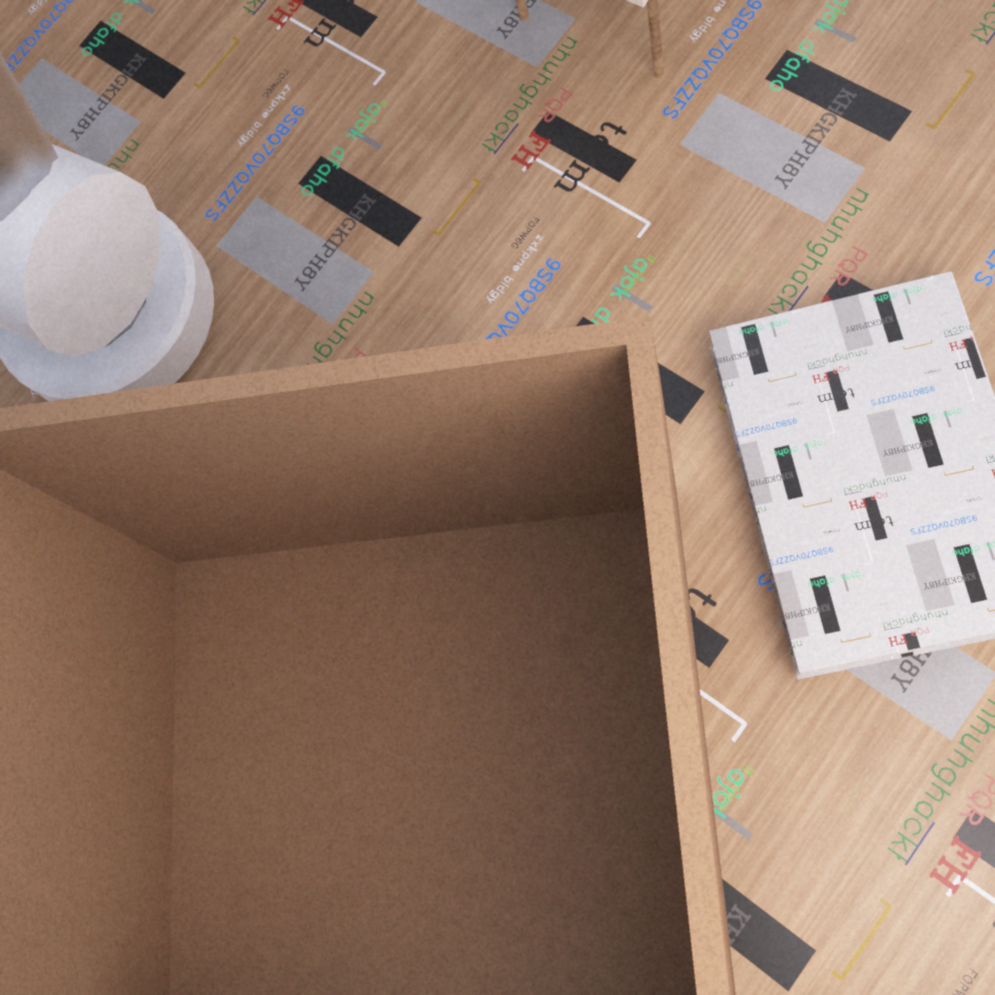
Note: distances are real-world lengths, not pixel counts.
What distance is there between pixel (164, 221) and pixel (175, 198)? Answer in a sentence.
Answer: Measured in 3D, the distance from pixel (164, 221) to pixel (175, 198) is 0.052 m.
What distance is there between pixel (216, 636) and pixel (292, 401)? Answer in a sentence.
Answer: Measured in 3D, the distance from pixel (216, 636) to pixel (292, 401) is 0.244 m.
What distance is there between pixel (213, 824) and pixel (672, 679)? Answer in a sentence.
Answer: Measured in 3D, the distance from pixel (213, 824) to pixel (672, 679) is 0.339 m.
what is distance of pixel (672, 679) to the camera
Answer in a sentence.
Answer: The camera sees pixel (672, 679) at a depth of 0.404 m.
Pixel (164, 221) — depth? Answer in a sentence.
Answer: From where the picture was taken, pixel (164, 221) is about 0.722 m away.
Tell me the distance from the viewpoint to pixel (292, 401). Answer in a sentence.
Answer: From where the picture was taken, pixel (292, 401) is about 0.473 m away.
